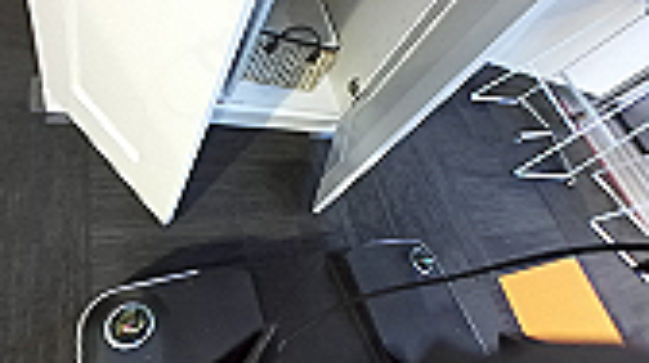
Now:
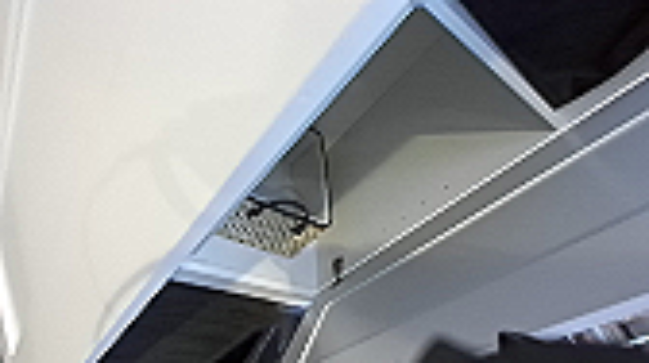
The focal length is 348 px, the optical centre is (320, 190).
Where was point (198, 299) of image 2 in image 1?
[244, 137]
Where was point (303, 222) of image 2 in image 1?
[316, 48]
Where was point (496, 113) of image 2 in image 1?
out of view
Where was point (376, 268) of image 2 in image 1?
[389, 69]
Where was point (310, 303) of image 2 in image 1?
[338, 125]
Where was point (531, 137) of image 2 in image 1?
out of view
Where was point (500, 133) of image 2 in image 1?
out of view
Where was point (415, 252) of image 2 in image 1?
[421, 37]
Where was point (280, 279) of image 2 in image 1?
[306, 110]
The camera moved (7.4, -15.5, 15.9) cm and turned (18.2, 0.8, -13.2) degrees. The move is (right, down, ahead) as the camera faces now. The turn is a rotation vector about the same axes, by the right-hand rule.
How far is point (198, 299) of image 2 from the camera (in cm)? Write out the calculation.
Match in image 1: (244, 137)
Lens distortion: small
With the camera's turn undone = (244, 137) rotated by (-18.2, -0.8, 13.2) degrees = (241, 231)
Disparity in y = 231 − 299 = -68 px
Pixels from centre = 231 − 190 = 41 px
Depth = (focal length × move down − pixels from centre × move ahead) / disparity = (348 × (-15.5) − 41 × 15.9) / (-68) = (-5394 − 651.9) / (-68) = -6045.9 / (-68) = 88.9 cm
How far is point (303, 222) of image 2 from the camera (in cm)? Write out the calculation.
Match in image 1: (316, 48)
Lens distortion: small
With the camera's turn undone = (316, 48) rotated by (-18.2, -0.8, 13.2) degrees = (330, 167)
Disparity in y = 167 − 222 = -55 px
Pixels from centre = 167 − 190 = -23 px
Depth = (focal length × move down − pixels from centre × move ahead) / disparity = (348 × (-15.5) − (-23) × 15.9) / (-55) = (-5394 − (-365.7)) / (-55) = -5028.3 / (-55) = 91.4 cm
